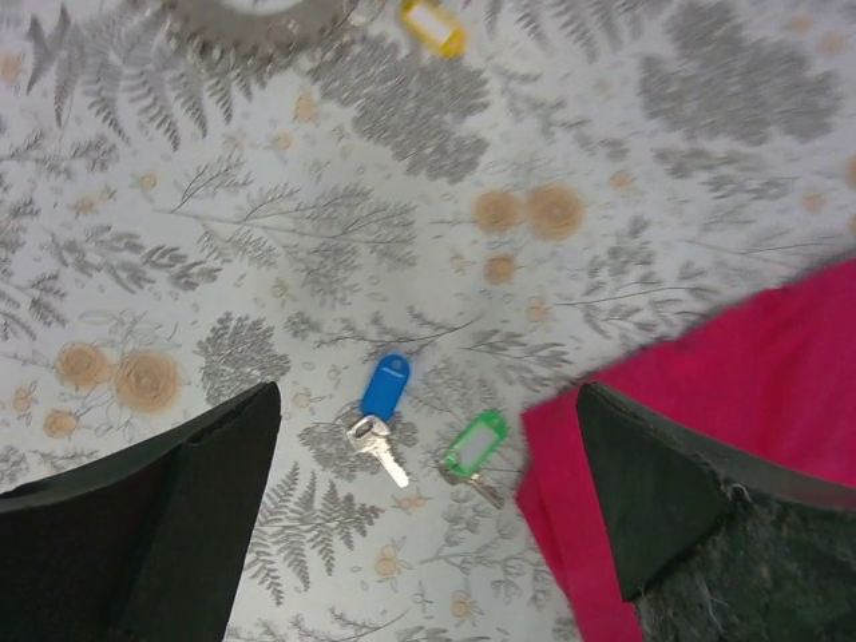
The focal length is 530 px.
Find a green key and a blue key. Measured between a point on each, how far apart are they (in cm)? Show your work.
Green key: at (486, 434), depth ≈ 34.8 cm
Blue key: at (391, 375), depth ≈ 33.4 cm
Offset in the image plane ≈ 7.4 cm
Depth offset = 34.8 - 33.4 = 1.4 cm
Distance = sqrt(offset in the image plane^2 + depth offset^2) = sqrt(7.4^2 + 1.4^2) = 7.5 cm
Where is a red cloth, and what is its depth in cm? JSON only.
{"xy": [759, 380], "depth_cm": 34.9}
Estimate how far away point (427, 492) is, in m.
0.345
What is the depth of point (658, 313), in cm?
36.3
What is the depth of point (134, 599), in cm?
7.6
